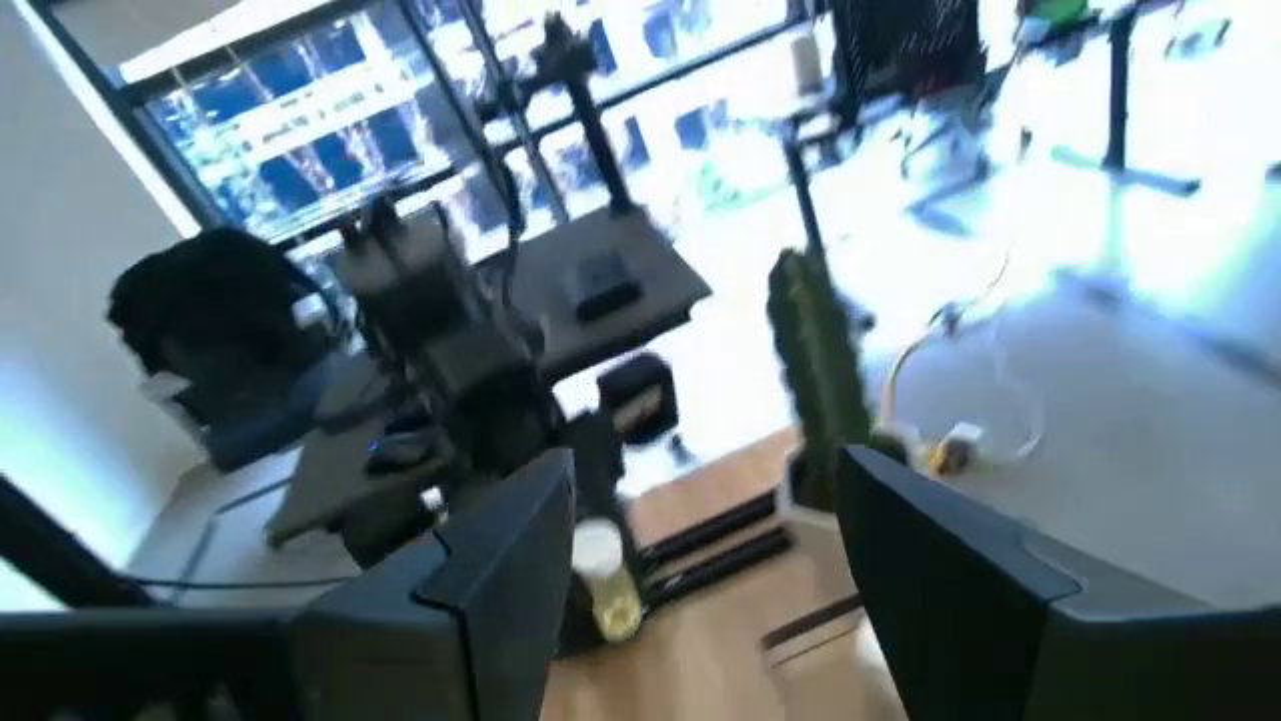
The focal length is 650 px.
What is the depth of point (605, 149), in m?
1.299
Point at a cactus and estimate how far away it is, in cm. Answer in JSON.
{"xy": [815, 347], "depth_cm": 52.0}
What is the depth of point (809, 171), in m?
2.448
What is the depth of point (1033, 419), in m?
1.856
